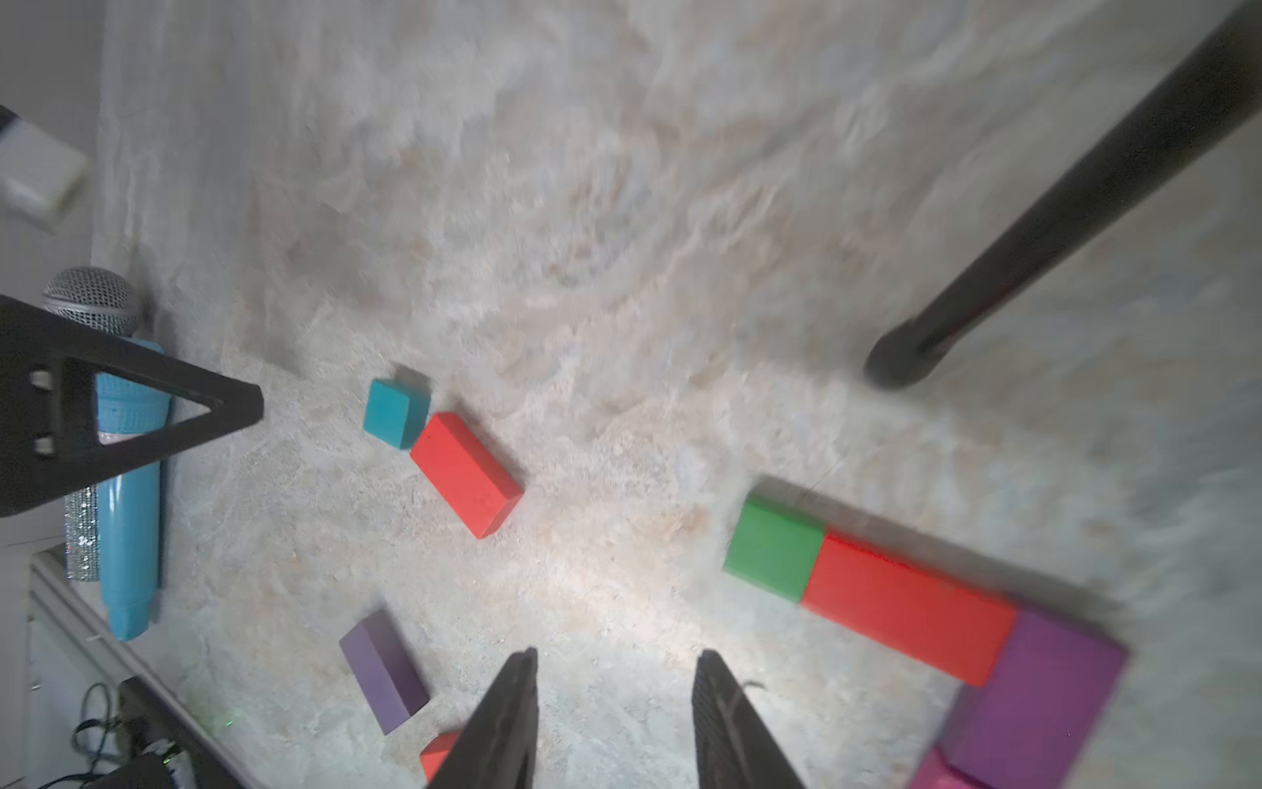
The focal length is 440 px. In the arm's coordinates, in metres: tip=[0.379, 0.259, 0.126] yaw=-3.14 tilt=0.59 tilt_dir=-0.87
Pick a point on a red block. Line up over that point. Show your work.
Red block: pixel (453, 458)
Where the gripper would land: (715, 528)
Offset right in the picture ~ -0.135 m
Offset up in the picture ~ 0.024 m
Picture right, in the arm's axes = (cos(yaw), sin(yaw)) = (cos(-3.14), sin(-3.14)) = (-1.000, -0.002)
Picture up, in the arm's axes = (-sin(yaw), cos(yaw)) = (0.002, -1.000)
Move = offset right * picture right + offset up * picture up = -0.135 * (-1.000, -0.002) + 0.024 * (0.002, -1.000) = (0.135, -0.024) m
New position = tip + move = (0.379, 0.259) + (0.135, -0.024) = (0.514, 0.235) m
Distance to move = sqrt(0.135**2 + (-0.024)**2) = 0.137 m
Lined up before the move (within 0.02 m)? 0.137 >= 0.02, so no
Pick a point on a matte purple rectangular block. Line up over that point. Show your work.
Matte purple rectangular block: pixel (396, 694)
Where the gripper would land: (715, 528)
Offset right in the picture ~ -0.183 m
Offset up in the picture ~ -0.110 m
Picture right, in the arm's axes = (cos(yaw), sin(yaw)) = (cos(-3.14), sin(-3.14)) = (-1.000, -0.002)
Picture up, in the arm's axes = (-sin(yaw), cos(yaw)) = (0.002, -1.000)
Move = offset right * picture right + offset up * picture up = -0.183 * (-1.000, -0.002) + (-0.110) * (0.002, -1.000) = (0.183, 0.110) m
New position = tip + move = (0.379, 0.259) + (0.183, 0.110) = (0.562, 0.369) m
Distance to move = sqrt(0.183**2 + 0.110**2) = 0.214 m
Lined up before the move (within 0.02 m)? 0.214 >= 0.02, so no
